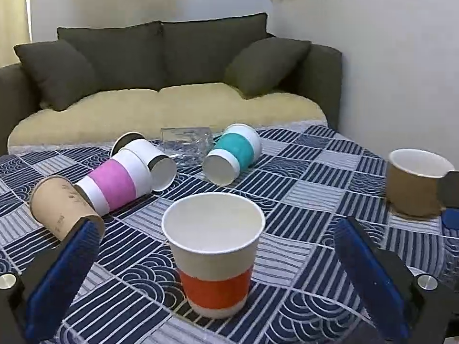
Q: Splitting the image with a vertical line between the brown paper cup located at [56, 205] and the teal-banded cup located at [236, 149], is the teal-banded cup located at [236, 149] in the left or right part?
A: Right.
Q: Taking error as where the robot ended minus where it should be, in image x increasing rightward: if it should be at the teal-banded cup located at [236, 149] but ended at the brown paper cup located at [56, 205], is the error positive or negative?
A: Negative.
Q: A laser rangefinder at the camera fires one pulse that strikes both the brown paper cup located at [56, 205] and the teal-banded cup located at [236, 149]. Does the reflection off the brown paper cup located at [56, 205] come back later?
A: No.
